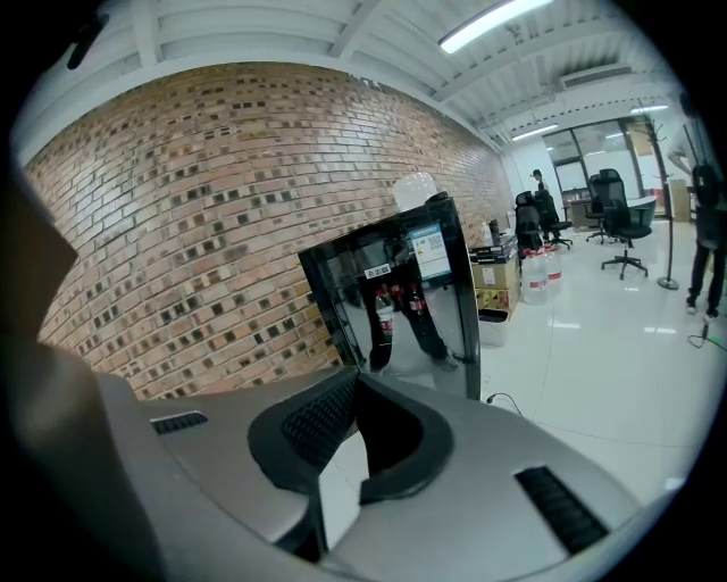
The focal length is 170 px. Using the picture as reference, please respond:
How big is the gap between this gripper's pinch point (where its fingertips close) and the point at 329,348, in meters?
0.770

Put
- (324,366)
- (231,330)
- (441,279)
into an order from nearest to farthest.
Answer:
(441,279) < (231,330) < (324,366)

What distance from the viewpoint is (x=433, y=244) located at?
34.5cm

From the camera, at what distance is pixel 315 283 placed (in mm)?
432

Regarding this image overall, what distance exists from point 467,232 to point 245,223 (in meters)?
1.923

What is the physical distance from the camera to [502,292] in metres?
1.242

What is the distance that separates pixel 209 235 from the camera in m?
0.536

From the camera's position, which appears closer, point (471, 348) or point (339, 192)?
point (471, 348)

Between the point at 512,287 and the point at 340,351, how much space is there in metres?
1.672

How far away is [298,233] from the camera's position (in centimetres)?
73.5

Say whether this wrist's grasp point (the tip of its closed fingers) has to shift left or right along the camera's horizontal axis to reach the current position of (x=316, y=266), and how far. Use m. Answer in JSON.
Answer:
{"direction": "left", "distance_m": 0.104}

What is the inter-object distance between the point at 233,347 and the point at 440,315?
0.759 metres

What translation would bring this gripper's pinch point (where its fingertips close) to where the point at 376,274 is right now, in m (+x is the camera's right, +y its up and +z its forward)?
(0.043, 0.072, 0.285)

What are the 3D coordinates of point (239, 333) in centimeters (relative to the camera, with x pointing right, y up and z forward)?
(-49.5, -20.7, 59.8)

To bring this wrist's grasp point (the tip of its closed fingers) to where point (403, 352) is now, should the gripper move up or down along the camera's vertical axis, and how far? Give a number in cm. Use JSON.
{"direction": "down", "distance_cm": 13.6}

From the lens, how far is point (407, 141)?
1.160 m

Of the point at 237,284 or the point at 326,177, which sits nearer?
the point at 237,284

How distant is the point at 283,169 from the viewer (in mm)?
686

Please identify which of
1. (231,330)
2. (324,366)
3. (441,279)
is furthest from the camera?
(324,366)

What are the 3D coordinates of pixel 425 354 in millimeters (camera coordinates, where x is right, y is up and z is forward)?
(172, -190, 423)

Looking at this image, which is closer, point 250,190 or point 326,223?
point 250,190

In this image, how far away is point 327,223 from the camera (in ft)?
2.660

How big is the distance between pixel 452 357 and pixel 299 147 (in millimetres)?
1103

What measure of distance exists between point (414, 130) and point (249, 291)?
1.821 m

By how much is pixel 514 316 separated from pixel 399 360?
1556mm

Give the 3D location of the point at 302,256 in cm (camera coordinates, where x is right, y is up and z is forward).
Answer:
(-14.7, 6.7, 41.9)

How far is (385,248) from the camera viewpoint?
370 mm
